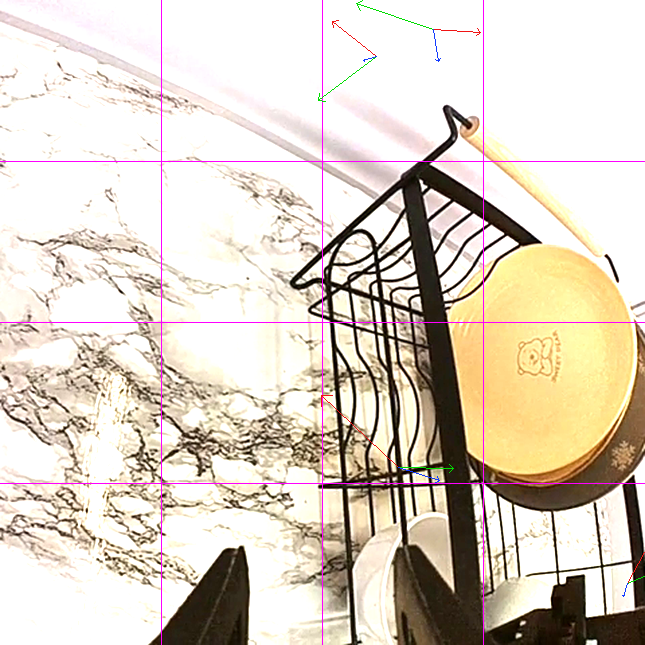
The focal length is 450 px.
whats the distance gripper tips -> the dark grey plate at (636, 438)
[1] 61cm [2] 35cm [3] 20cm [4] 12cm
[2] 35cm
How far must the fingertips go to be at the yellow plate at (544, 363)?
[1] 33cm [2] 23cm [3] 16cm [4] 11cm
[1] 33cm
